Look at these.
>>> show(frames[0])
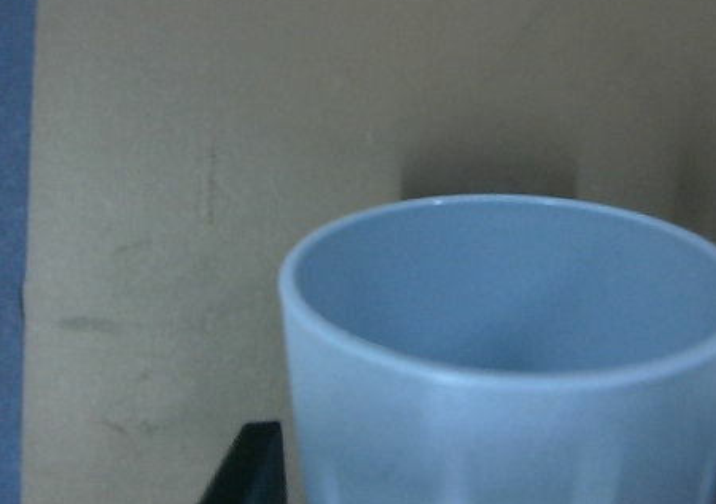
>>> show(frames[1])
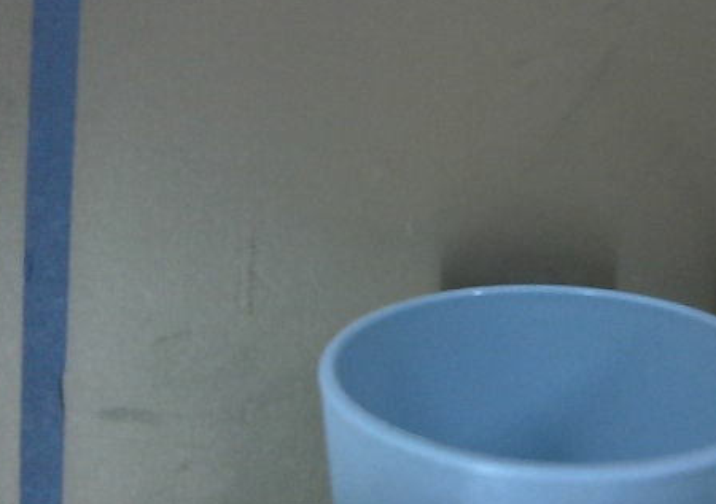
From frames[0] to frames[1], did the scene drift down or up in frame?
down
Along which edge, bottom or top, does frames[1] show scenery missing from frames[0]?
top
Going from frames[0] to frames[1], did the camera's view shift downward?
no
